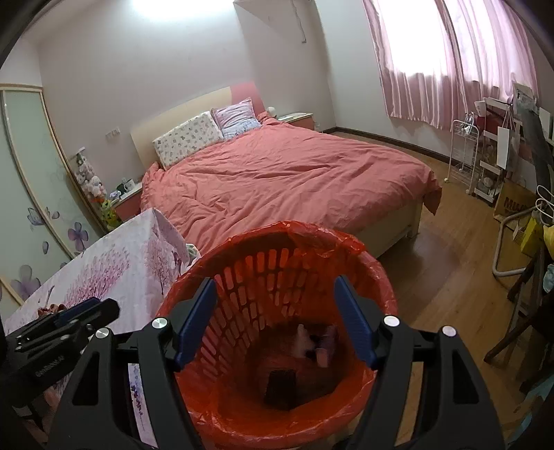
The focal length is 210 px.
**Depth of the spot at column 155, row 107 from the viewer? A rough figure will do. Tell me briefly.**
The distance between the lens and the spot at column 155, row 107 is 67 in.

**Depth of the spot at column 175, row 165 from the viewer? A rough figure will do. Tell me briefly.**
The distance between the lens and the spot at column 175, row 165 is 68 in.

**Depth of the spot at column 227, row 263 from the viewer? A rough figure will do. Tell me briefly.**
The distance between the lens and the spot at column 227, row 263 is 12 in.

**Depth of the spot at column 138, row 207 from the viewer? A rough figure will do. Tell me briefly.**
The distance between the lens and the spot at column 138, row 207 is 69 in.

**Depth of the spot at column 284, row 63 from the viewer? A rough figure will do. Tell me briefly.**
The distance between the lens and the spot at column 284, row 63 is 82 in.

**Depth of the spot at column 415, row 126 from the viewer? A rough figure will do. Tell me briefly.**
The distance between the lens and the spot at column 415, row 126 is 68 in.

